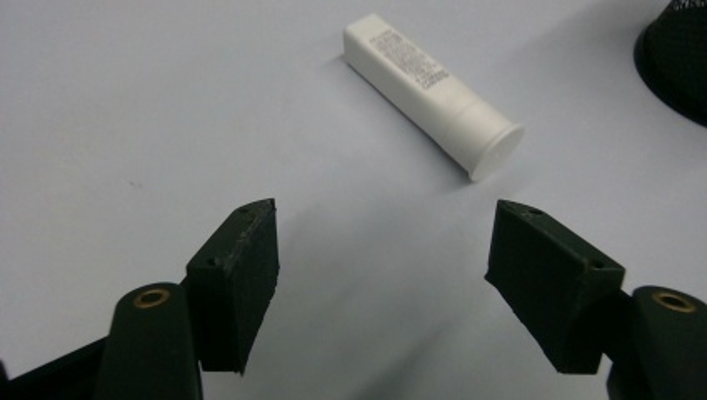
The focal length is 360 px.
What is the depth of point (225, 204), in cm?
15.0
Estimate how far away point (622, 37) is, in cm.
18.9
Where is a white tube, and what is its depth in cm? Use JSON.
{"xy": [434, 94], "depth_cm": 14.3}
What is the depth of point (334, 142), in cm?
16.3
